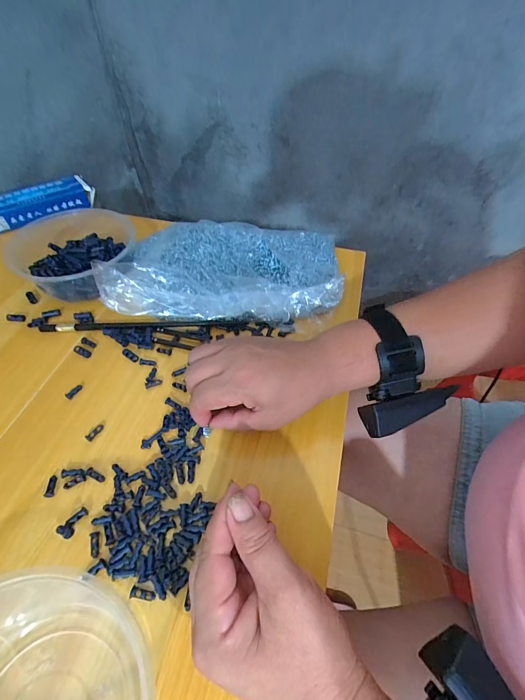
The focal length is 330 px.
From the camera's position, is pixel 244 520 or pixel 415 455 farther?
pixel 415 455

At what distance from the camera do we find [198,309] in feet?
1.222

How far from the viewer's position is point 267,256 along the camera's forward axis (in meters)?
0.436

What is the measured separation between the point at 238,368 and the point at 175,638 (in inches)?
7.09

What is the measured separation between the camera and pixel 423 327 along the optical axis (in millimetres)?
268

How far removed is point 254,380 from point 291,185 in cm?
70.4

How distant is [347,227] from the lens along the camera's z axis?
82.9 cm

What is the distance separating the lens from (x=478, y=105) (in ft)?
1.995

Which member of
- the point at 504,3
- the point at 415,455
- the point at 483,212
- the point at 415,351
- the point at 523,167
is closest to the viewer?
the point at 415,351

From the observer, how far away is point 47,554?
0.243 metres

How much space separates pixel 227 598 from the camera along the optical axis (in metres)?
0.176

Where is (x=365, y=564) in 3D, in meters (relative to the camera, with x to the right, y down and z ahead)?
(0.204, 0.425, 0.660)

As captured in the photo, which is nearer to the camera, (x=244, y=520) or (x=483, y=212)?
(x=244, y=520)

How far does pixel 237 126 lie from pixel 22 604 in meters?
0.834

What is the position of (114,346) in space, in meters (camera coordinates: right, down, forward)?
(-0.160, -0.004, 0.360)

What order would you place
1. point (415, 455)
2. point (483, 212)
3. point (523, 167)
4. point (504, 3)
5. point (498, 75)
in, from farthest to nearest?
point (483, 212)
point (523, 167)
point (498, 75)
point (504, 3)
point (415, 455)

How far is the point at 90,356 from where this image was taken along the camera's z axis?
0.354 metres

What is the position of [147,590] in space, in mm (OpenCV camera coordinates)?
(-79, 165, 228)

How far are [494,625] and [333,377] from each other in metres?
0.186

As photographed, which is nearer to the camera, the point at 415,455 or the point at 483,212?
the point at 415,455

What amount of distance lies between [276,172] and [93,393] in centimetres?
68.4

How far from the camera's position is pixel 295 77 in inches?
22.96

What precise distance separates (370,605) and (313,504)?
510 millimetres
